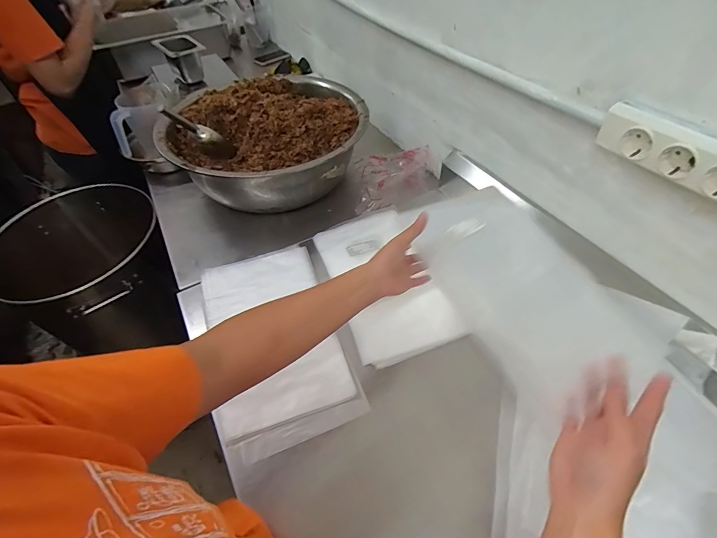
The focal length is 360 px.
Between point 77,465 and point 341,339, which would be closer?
point 77,465

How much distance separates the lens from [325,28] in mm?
1207

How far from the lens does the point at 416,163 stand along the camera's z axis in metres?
0.992

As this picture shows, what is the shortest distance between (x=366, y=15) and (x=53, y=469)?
1.103 metres

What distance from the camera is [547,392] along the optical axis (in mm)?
552

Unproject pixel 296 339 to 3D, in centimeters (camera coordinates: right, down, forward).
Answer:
(-7.3, 8.3, 43.1)

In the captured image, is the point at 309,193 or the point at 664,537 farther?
the point at 309,193

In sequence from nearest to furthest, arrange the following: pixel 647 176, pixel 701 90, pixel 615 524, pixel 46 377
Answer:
pixel 46 377 < pixel 615 524 < pixel 701 90 < pixel 647 176

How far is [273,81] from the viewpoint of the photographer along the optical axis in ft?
3.429

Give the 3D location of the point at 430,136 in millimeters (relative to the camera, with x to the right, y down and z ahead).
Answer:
(193, -353, 972)

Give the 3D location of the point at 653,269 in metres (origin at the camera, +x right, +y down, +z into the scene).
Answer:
(0.479, 0.002, 0.592)

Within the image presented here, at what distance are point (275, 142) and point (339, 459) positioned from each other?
73.4 centimetres

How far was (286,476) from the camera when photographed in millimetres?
531

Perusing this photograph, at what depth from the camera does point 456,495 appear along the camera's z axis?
51.4 cm

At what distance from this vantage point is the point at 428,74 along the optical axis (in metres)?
0.896

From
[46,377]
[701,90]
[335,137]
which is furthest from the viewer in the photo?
[335,137]

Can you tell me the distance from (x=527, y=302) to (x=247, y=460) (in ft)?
1.593

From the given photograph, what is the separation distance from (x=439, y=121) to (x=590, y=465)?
81.7cm

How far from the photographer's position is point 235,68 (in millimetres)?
1918

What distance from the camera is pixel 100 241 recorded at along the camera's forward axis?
3.886 ft

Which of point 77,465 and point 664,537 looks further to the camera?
point 664,537

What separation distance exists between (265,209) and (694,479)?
0.883 m

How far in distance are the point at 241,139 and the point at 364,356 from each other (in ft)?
2.223
